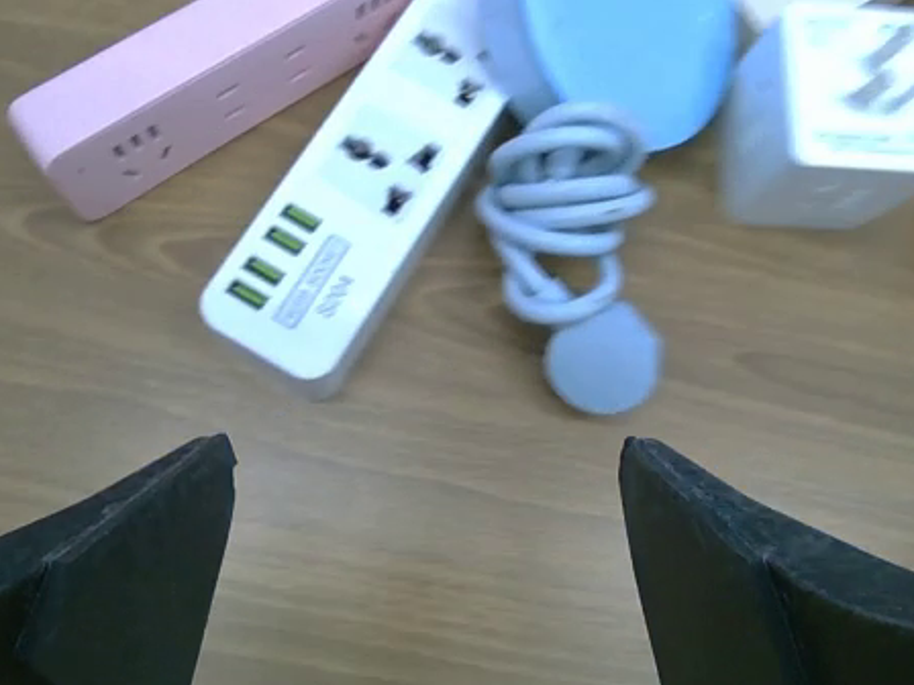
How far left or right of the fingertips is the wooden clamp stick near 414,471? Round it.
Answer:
not in frame
